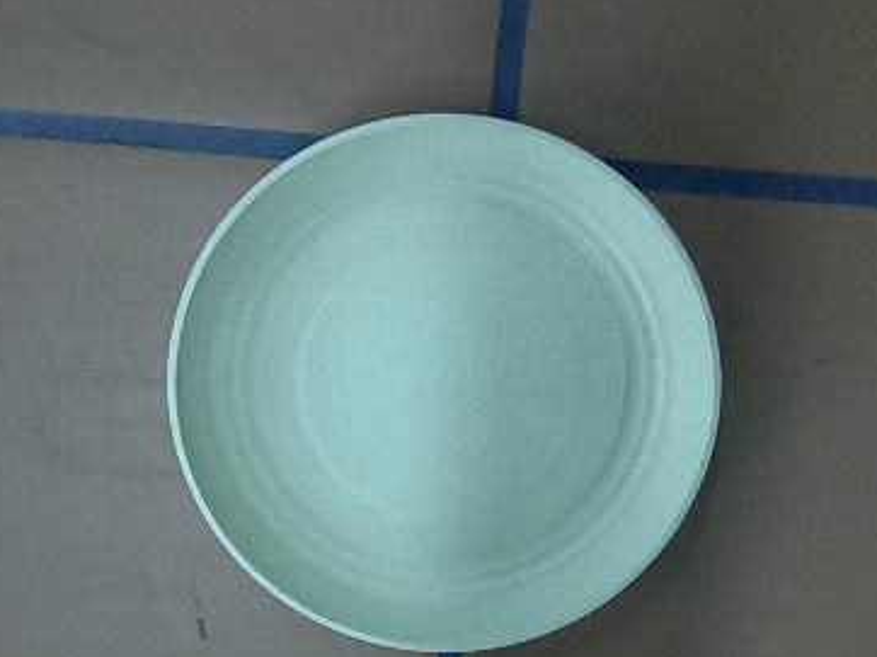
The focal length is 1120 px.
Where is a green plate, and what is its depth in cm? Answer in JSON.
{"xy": [444, 379], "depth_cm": 42.7}
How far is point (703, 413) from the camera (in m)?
0.408
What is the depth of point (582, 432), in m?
0.431
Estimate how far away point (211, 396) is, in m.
0.423
